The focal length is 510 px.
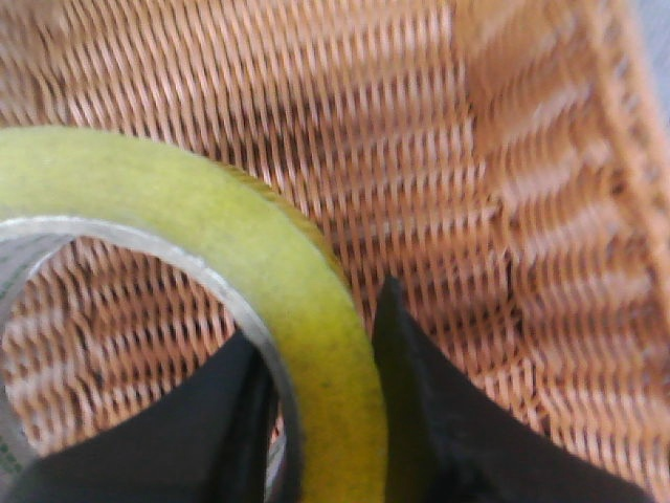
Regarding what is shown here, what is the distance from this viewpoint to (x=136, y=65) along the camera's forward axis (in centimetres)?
22.6

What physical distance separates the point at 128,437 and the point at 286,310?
31 millimetres

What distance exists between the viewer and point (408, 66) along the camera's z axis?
215mm

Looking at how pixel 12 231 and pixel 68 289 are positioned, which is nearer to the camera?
pixel 12 231

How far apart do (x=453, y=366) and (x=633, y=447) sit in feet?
0.381

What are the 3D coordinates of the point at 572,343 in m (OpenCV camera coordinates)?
(0.082, 0.040, 0.180)

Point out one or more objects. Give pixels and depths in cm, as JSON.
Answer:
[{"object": "tape", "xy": [210, 210], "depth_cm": 8.4}, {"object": "brown wicker basket", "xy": [471, 157], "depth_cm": 20.9}]

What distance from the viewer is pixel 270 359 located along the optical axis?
8.6 cm

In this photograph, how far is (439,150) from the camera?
210mm

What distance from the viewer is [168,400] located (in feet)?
0.240

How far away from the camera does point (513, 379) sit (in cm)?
19.9

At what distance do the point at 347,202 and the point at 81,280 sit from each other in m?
0.114

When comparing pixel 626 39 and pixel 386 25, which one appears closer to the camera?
pixel 626 39

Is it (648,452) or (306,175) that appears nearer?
(648,452)

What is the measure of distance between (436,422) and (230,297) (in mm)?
37

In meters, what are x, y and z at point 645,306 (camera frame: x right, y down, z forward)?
(0.091, 0.023, 0.153)

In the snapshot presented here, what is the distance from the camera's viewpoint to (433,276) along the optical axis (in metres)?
0.205

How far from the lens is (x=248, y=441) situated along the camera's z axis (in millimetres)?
75
